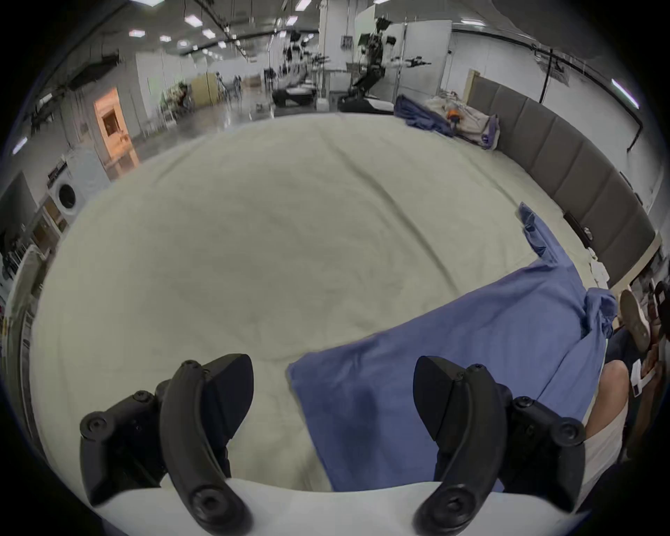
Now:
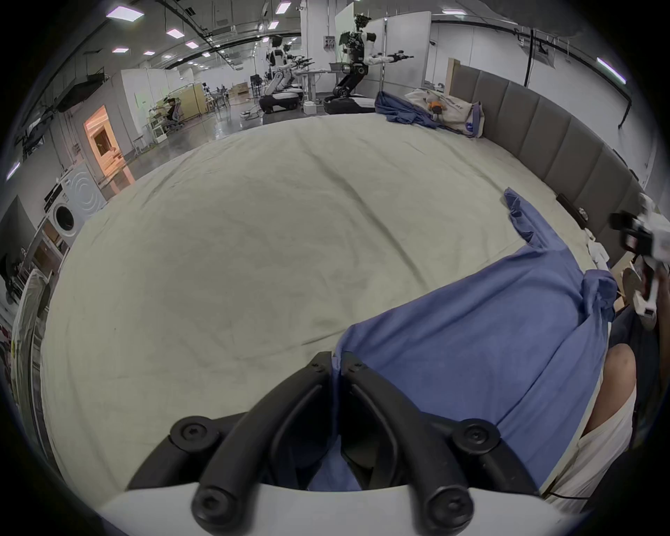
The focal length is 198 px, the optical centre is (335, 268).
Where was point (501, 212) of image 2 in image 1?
[517, 225]
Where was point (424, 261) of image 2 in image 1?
[453, 266]
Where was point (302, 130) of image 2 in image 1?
[322, 125]
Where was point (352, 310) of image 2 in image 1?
[389, 310]
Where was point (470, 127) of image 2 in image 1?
[485, 139]
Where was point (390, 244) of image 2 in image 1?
[421, 246]
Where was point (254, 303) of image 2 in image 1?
[283, 298]
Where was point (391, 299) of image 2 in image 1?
[425, 302]
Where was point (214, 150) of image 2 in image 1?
[230, 137]
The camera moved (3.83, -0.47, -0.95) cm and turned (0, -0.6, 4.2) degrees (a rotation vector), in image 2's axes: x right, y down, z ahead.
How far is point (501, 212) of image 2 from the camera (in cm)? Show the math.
In image 1: (517, 225)
Lens distortion: too large to triangulate
Estimated depth: about 28.9 cm
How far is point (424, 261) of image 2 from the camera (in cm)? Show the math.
In image 1: (453, 266)
Lens distortion: too large to triangulate
Estimated depth: about 21.9 cm
